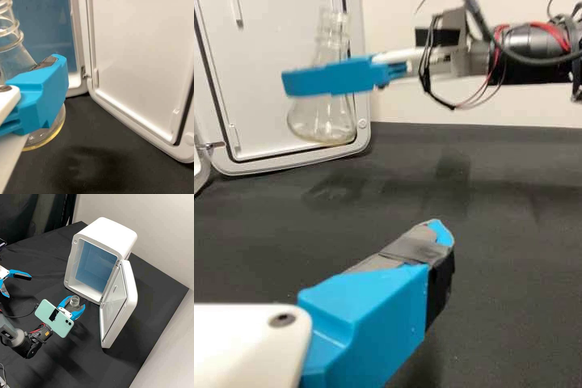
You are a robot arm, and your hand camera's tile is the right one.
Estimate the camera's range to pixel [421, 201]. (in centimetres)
48.9

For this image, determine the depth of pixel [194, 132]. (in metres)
0.529

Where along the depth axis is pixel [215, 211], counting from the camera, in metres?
0.484

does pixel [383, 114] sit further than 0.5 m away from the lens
Yep.

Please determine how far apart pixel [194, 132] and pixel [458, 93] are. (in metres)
0.495

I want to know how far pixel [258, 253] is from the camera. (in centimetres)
39.7

